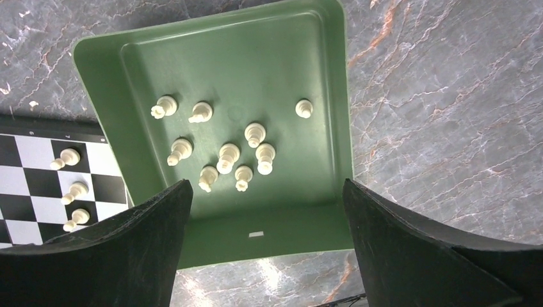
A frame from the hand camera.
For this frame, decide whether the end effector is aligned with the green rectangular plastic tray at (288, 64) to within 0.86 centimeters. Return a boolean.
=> false
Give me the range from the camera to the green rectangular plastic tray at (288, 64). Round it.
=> roughly 24 centimeters
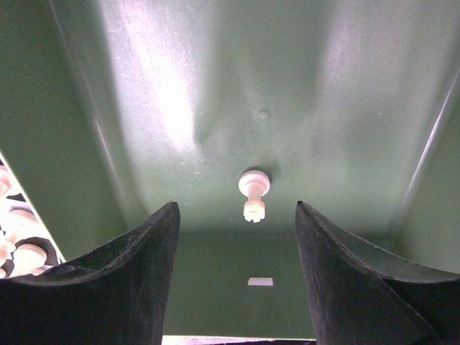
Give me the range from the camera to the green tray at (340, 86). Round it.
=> roughly 14 centimeters
